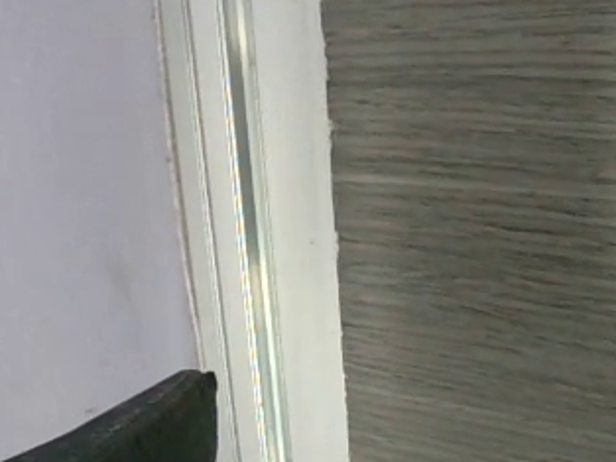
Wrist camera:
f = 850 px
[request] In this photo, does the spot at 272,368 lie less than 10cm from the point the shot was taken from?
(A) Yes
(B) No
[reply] (B)
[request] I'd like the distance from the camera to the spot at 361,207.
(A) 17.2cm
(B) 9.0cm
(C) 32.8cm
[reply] (A)
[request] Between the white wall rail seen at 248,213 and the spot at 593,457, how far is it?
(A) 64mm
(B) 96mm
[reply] (B)
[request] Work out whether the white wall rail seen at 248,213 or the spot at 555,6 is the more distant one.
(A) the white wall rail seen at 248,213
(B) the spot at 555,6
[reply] (A)
